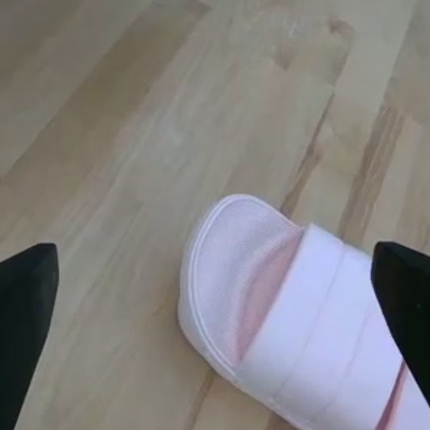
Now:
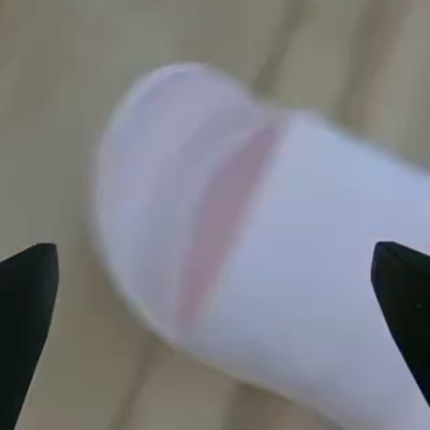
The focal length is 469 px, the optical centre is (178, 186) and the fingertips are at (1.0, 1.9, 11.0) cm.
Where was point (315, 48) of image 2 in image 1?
[325, 182]
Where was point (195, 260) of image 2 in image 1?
[245, 323]
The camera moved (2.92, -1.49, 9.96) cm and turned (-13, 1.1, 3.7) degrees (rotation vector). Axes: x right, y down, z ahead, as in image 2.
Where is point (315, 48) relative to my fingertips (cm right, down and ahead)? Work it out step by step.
Match in image 1: (325, 182)
Lens distortion: small, but the parallax is too slight for a reliable depth
Depth by eye ≈ 27.6 cm
Right of the camera = (x − centre x) × depth ÷ focal length = (315 − 178) × 27.6 ÷ 469 = 8.1 cm
Down from the camera = (y − centre y) × depth ÷ focal length = (48 − 186) × 27.6 ÷ 469 = -8.1 cm
From the fingertips = (right, down, depth) − fingertips = (8.1, -8.1, 27.6) − (1.0, 1.9, 11.0) = (7.1, -10.0, 16.6) cm
If I closed now, would that point be between the fingertips? no
